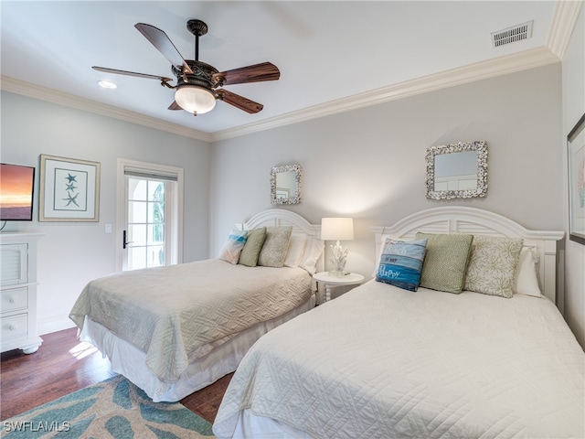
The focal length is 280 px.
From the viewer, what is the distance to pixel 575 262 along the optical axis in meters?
1.85

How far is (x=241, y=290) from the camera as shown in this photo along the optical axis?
7.70 feet

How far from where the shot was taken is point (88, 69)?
2.65m

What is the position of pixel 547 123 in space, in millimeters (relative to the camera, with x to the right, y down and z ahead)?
(2066, -783, 2293)

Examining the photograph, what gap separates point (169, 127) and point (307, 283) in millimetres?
3037

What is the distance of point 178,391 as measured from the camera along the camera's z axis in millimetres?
1995

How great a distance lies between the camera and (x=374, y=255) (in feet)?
10.2

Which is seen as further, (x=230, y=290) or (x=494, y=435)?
(x=230, y=290)

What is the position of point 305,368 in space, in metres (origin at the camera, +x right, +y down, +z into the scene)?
(0.05, 0.58, 1.11)

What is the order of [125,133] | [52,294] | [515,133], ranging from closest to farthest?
[515,133], [52,294], [125,133]

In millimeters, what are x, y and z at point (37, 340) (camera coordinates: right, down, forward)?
(-2454, 1167, 2723)

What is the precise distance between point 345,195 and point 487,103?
1.58 meters

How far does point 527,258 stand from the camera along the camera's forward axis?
2.16 m

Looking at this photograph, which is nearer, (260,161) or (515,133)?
(515,133)

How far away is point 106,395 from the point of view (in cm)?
204

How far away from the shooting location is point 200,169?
4648 millimetres

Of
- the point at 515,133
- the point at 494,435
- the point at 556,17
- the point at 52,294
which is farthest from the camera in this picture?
the point at 52,294

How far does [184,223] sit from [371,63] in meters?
3.38

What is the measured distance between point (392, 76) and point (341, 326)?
2440 mm

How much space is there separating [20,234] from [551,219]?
463 centimetres

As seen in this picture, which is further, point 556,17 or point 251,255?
point 251,255

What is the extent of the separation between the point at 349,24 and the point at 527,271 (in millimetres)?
2226

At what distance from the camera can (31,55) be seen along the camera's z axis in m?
2.42
